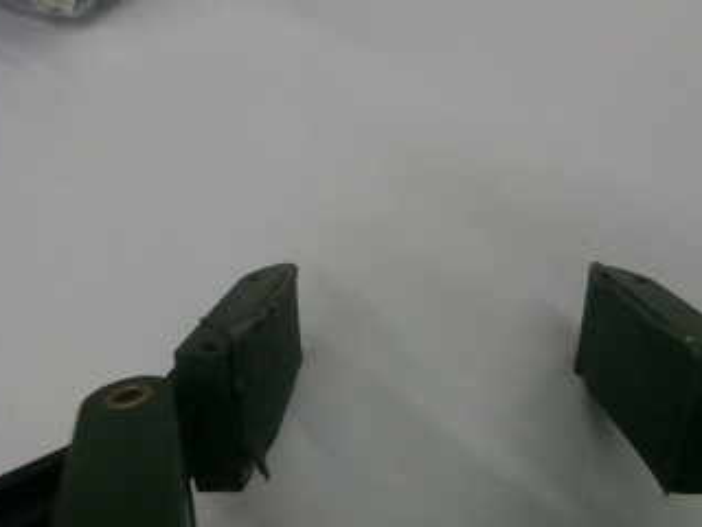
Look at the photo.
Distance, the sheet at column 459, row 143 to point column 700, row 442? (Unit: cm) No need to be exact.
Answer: ~10 centimetres
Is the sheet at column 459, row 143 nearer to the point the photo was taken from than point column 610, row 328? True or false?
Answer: False
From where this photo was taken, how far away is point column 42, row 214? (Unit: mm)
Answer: Around 137 millimetres.
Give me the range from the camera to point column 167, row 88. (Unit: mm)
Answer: It's roughly 158 millimetres from the lens.
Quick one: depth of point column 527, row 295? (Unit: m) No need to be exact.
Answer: I'd estimate 0.11 metres.
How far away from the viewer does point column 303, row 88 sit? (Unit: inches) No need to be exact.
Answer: I'd estimate 6 inches.
